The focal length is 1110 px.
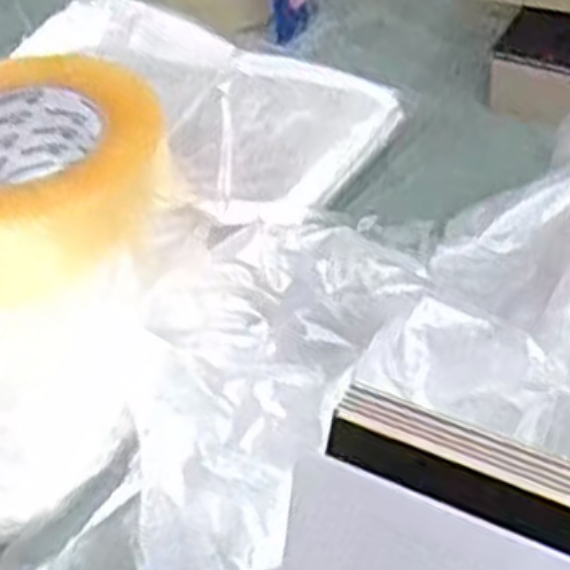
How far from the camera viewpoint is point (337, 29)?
733mm

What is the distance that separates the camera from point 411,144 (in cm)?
63.9

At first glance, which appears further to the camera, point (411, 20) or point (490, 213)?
point (411, 20)

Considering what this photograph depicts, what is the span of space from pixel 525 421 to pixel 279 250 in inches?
5.86

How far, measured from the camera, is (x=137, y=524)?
18.06 inches

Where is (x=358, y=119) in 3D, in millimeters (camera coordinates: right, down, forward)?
(41, -91, 629)

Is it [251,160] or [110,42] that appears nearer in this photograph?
[251,160]

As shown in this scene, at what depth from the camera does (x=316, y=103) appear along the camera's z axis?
2.082ft

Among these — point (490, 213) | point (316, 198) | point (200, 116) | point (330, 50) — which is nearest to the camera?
point (490, 213)

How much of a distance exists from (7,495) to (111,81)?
0.21 m

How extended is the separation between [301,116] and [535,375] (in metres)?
0.29

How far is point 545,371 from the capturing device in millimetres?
383

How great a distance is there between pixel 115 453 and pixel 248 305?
8.6 centimetres

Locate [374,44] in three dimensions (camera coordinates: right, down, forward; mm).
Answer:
(57, -150, 717)

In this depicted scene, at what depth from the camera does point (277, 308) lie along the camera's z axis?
18.23 inches

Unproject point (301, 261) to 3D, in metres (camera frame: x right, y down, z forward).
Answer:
(0.007, -0.009, 0.469)

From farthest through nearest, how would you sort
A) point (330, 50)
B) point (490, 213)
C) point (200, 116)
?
1. point (330, 50)
2. point (200, 116)
3. point (490, 213)

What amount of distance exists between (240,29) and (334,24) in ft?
0.20

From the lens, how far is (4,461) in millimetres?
470

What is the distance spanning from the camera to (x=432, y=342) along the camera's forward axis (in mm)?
404

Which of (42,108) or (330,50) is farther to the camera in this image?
(330,50)

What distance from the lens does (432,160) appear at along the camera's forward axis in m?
0.63

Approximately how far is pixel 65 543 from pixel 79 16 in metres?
0.37
